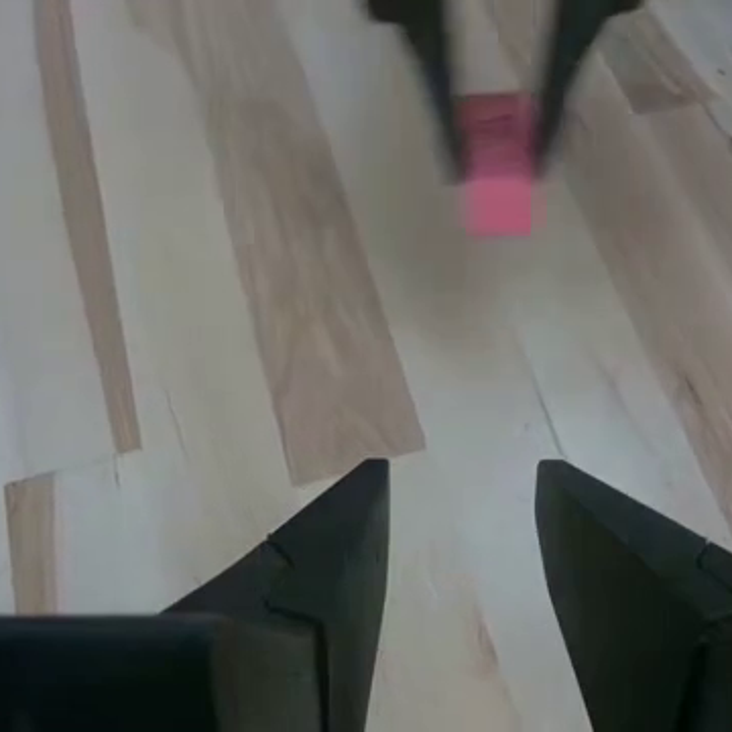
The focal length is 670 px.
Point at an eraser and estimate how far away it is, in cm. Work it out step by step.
Position in the image: (497, 173)
Endpoints: (465, 165), (530, 163)
Apparent size = √((530 − 465)² + (165 − 163)²) = 65 px
Actual size ≈ 1.8 cm
Depth = focal length × actual size / apparent size = 670 × 1.8 / 65 = 18.6 cm
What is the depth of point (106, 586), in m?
0.200
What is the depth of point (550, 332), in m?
0.241
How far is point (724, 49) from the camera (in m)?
0.300
